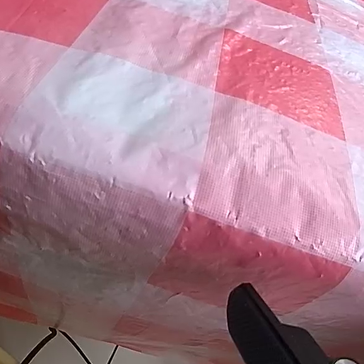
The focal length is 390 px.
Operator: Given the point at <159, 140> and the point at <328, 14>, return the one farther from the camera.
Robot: point at <328, 14>
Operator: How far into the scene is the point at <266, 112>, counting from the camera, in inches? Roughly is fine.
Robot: 6
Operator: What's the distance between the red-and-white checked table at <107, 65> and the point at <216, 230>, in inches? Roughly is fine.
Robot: 3
